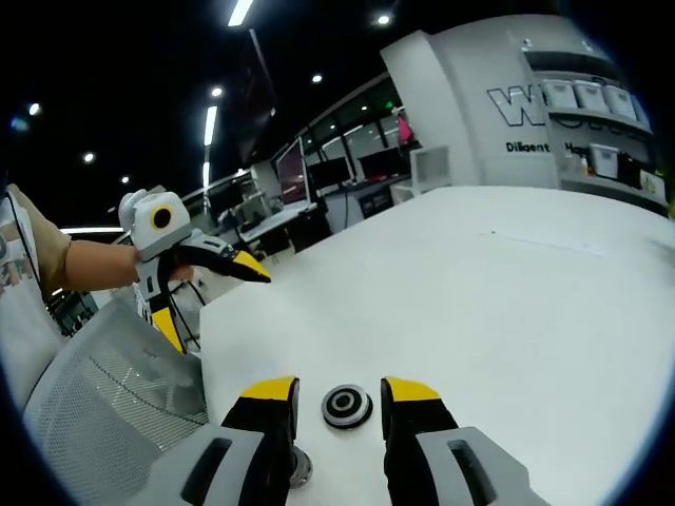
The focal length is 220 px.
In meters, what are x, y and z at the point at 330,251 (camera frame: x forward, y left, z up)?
(0.603, 0.026, 0.044)

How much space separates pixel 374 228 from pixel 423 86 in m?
2.12

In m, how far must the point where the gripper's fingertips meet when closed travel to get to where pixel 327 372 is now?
0.12

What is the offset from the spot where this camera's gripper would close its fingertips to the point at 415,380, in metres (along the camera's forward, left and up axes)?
(0.060, -0.067, -0.045)

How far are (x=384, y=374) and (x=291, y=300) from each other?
0.25 metres

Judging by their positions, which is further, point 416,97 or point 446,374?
point 416,97

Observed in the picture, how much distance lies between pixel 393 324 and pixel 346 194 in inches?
78.03

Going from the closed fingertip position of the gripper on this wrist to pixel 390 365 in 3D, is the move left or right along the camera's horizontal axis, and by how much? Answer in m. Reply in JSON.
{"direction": "right", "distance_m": 0.049}

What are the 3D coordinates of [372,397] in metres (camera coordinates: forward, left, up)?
(0.182, -0.031, -0.122)

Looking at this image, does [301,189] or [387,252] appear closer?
[387,252]

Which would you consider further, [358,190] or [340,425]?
[358,190]

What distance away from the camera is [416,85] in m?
1.67

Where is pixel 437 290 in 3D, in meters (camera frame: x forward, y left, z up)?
(0.301, -0.141, -0.033)

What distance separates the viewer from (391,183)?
2.11 m

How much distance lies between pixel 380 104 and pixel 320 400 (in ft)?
12.41

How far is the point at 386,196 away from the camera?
2200 mm

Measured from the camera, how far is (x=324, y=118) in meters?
3.65

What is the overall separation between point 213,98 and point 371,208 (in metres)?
2.41

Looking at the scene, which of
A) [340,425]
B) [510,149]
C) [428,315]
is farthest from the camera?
[510,149]

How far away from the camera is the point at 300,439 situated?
15.7 centimetres

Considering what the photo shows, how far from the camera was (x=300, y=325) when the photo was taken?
330mm

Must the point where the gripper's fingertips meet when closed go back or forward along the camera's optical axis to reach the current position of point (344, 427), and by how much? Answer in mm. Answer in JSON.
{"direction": "forward", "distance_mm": 30}

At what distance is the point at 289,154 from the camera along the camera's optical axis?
762mm

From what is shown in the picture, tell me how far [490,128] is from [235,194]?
11.947 ft

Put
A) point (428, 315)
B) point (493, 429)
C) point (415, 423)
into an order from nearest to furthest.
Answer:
point (415, 423)
point (493, 429)
point (428, 315)

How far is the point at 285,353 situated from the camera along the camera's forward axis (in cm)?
27.8

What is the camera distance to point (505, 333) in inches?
7.27
